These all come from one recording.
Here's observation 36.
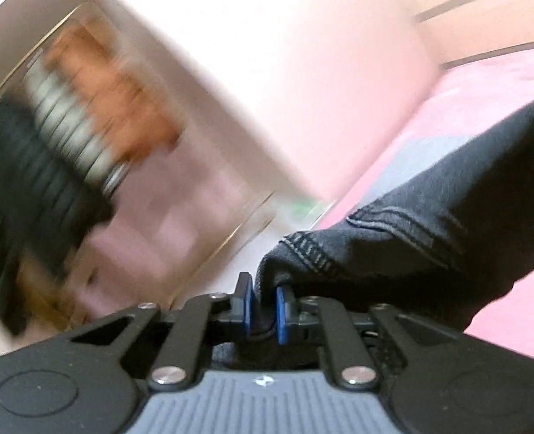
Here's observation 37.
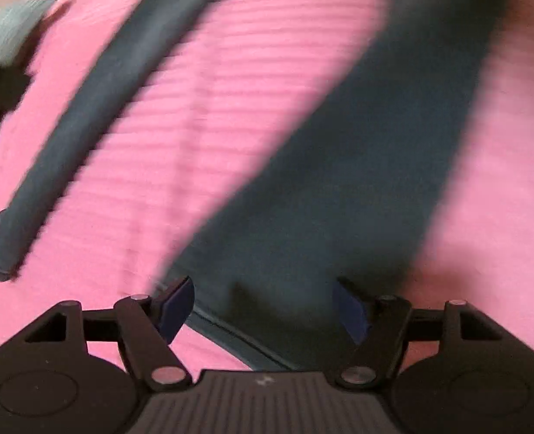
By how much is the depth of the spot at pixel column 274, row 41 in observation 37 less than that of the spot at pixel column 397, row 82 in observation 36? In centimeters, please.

122 centimetres

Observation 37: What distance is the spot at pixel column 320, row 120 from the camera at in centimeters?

16 centimetres

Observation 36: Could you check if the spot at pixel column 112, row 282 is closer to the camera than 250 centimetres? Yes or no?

yes

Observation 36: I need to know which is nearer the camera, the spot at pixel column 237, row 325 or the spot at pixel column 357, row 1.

the spot at pixel column 237, row 325

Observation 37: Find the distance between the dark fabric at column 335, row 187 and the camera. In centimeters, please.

15 centimetres

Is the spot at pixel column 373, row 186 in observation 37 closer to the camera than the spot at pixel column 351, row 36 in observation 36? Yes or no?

yes

